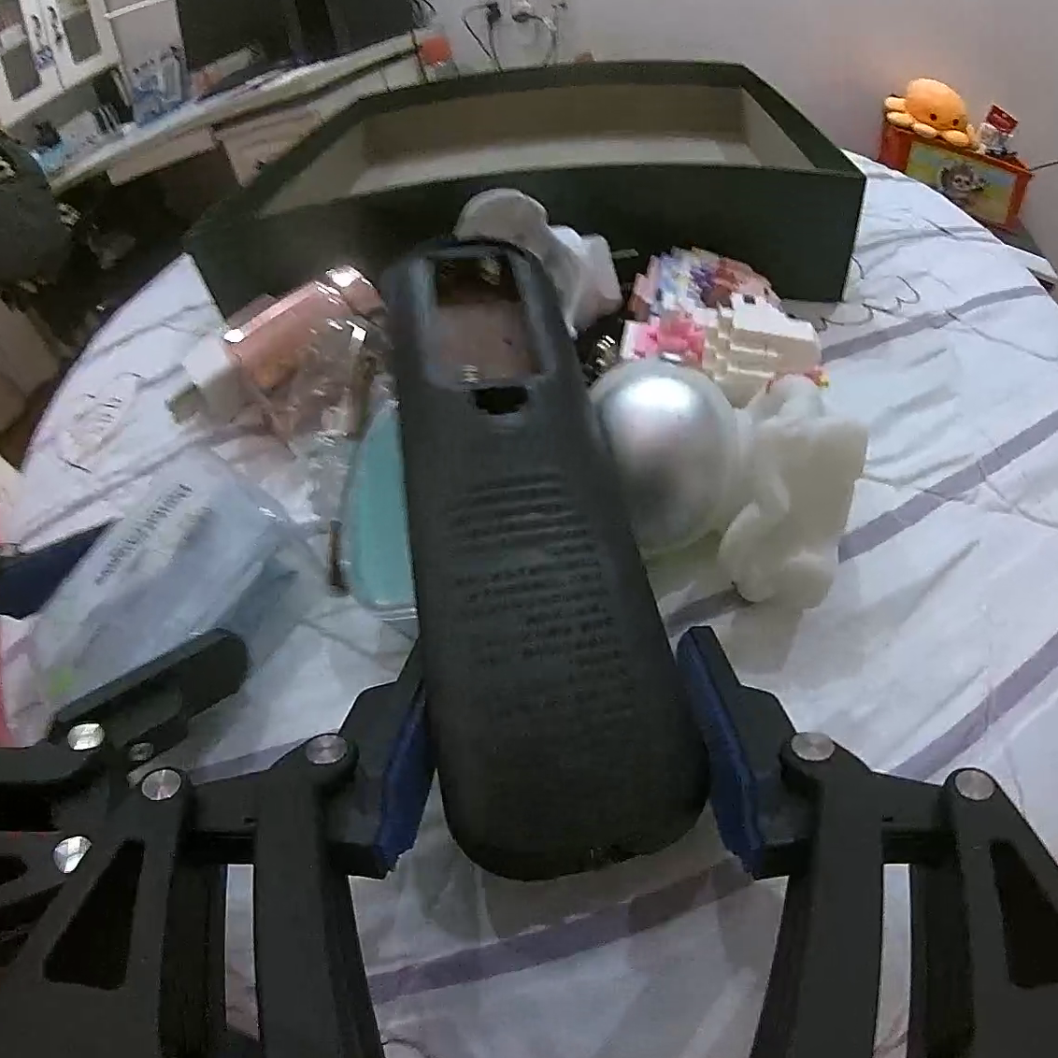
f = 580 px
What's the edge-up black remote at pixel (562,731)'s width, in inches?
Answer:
1.6 inches
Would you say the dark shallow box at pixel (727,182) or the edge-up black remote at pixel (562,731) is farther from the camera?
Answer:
the dark shallow box
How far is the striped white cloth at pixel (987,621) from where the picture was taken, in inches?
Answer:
4.7 inches
